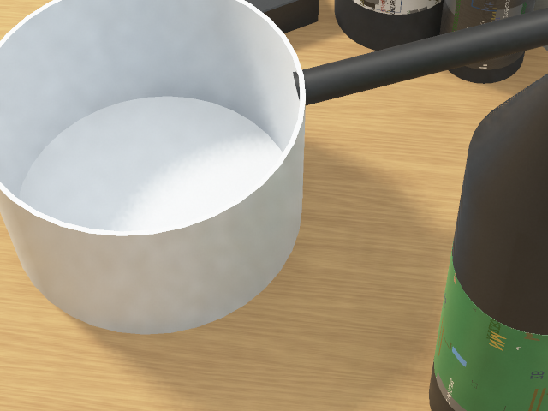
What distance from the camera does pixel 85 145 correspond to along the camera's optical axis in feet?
2.862

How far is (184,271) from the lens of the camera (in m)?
0.734

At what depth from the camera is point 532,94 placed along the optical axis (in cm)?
53.6

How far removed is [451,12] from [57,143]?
11.26 inches

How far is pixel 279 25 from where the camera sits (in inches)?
36.33

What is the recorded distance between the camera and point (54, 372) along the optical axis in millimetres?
775

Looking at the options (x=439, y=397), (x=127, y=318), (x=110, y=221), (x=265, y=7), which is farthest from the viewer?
(x=265, y=7)

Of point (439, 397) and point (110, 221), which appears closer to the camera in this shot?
point (439, 397)

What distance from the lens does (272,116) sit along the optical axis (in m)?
0.849

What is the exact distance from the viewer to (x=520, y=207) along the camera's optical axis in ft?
1.784

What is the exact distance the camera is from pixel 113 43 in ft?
2.779

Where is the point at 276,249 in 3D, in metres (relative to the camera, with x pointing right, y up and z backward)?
(0.001, -0.027, -0.786)

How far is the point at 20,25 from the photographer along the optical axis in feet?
2.582

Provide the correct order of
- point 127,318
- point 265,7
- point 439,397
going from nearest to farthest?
point 439,397, point 127,318, point 265,7

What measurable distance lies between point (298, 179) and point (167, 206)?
10.9 cm

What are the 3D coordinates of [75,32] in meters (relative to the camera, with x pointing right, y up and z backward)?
(-0.130, 0.113, -0.825)

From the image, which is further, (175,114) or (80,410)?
(175,114)

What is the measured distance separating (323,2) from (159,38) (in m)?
0.158

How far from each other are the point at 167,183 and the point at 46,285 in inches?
4.58

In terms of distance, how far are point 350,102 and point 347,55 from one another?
0.146 feet

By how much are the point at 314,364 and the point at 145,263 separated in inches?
5.12

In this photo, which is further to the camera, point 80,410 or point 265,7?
point 265,7

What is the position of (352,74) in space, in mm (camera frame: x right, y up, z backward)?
(47, 78, -753)
